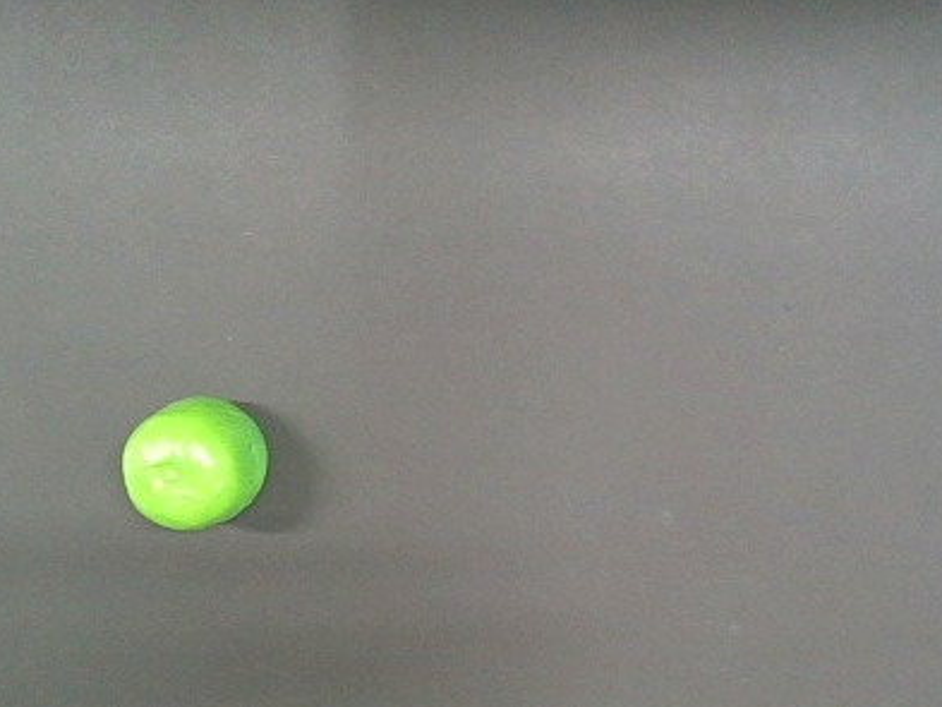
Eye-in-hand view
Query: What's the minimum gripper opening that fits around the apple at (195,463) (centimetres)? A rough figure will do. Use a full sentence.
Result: From the image, the width of the apple at (195,463) is estimated at 8 centimetres.
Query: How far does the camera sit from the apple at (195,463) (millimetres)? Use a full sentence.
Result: From the lens, the apple at (195,463) is about 515 millimetres away.
